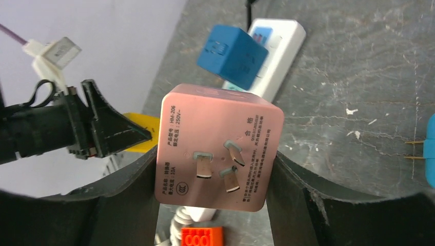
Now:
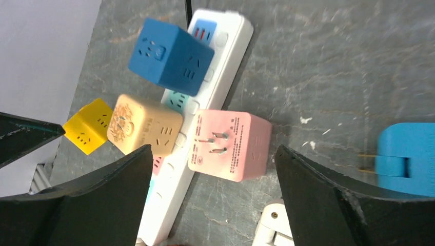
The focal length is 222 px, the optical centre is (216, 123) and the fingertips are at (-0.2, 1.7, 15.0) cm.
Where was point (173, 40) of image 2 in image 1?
[234, 39]
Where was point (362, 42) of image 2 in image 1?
[414, 36]
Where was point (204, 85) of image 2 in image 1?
[257, 81]
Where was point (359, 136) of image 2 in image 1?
[407, 125]
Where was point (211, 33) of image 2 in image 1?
[267, 37]
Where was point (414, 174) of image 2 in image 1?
out of view
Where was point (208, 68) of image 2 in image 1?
[261, 66]
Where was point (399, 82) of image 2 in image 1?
out of view
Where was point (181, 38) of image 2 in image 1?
[241, 38]
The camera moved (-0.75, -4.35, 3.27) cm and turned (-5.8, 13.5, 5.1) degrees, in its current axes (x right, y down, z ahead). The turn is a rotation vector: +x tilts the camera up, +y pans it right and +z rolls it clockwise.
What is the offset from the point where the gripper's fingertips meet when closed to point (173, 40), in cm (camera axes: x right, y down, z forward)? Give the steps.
Match in image 1: (234, 39)
Lens distortion: small
Corrected for the turn = (234, 39) rotated by (5.8, -13.5, -5.1) degrees = (172, 12)
Disparity in y = 12 − 40 = -28 px
Pixels from centre = 12 − 123 = -111 px
Depth = (focal length × move down − pixels from centre × move ahead) ÷ disparity = (222 × (-4.35) − (-111) × 3.27) ÷ (-28) = (-965.7 − (-362.97)) ÷ (-28) = -602.73 ÷ (-28) = 21.5 cm
Right of the camera = (x − centre x) × depth ÷ focal length = (173 − 216) × 21.5 ÷ 222 = -4.2 cm
Down from the camera = (y − centre y) × depth ÷ focal length = (40 − 123) × 21.5 ÷ 222 = -8.0 cm
Offset = (right, down, depth) − fingertips = (-4.2, -8.0, 21.5) − (-0.2, 1.7, 15.0) = (-4.0, -9.7, 6.5) cm
Is that point where the fingertips would close? no
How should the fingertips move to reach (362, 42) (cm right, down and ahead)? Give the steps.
Match in image 1: (414, 36)
Lens distortion: small
Corrected for the turn = (414, 36) rotated by (5.8, -13.5, -5.1) degrees = (333, 11)
Disparity in y = 11 − 42 = -31 px
Pixels from centre = 11 − 123 = -112 px
Depth = (focal length × move down − pixels from centre × move ahead) ÷ disparity = (222 × (-4.35) − (-112) × 3.27) ÷ (-31) = (-965.7 − (-366.24)) ÷ (-31) = -599.46 ÷ (-31) = 19.3 cm
Right of the camera ≈ 12.8 cm
Down from the camera ≈ -7.2 cm
Offset = (right, down, depth) − fingertips = (12.8, -7.2, 19.3) − (-0.2, 1.7, 15.0) = (13.0, -8.9, 4.3) cm
Is that point where the fingertips would close? no
